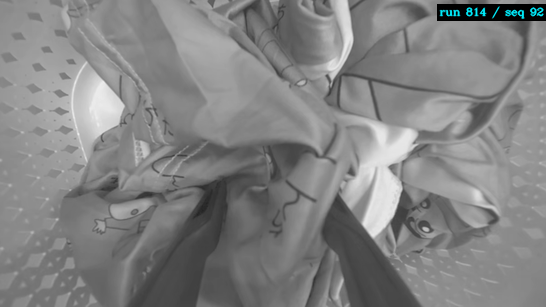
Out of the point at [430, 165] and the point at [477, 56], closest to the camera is the point at [477, 56].
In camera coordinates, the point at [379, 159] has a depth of 11.9 cm.
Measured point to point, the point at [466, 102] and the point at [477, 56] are 2.1 cm apart.
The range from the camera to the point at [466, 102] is 10.1 cm.
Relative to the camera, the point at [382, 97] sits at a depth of 11.0 cm.
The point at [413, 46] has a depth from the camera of 10.4 cm.
